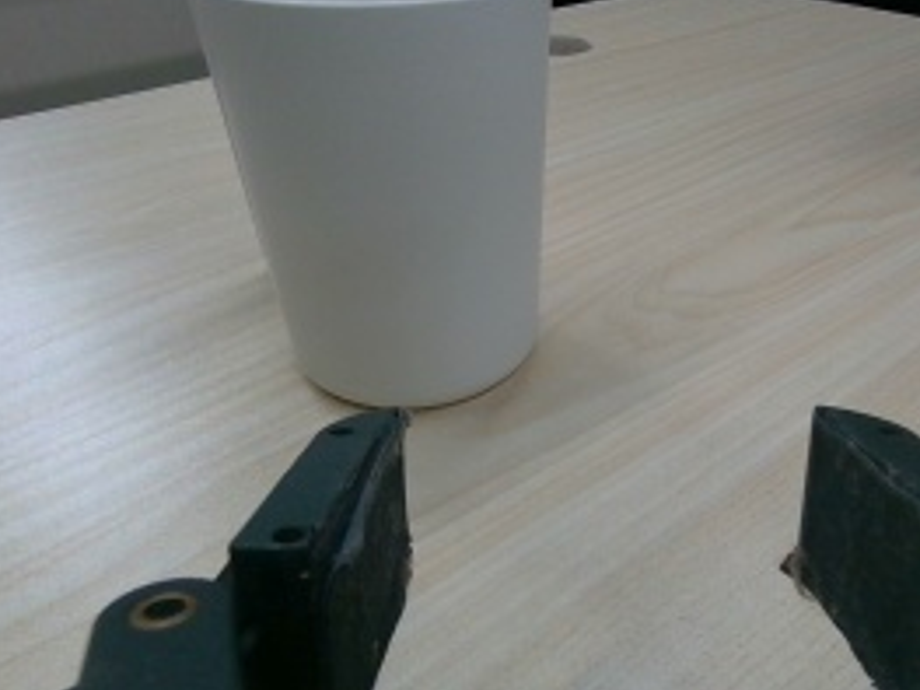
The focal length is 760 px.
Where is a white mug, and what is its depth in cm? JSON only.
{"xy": [379, 82], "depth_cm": 14.0}
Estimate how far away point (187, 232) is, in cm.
27.6
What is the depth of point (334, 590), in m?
0.07
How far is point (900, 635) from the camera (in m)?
0.08
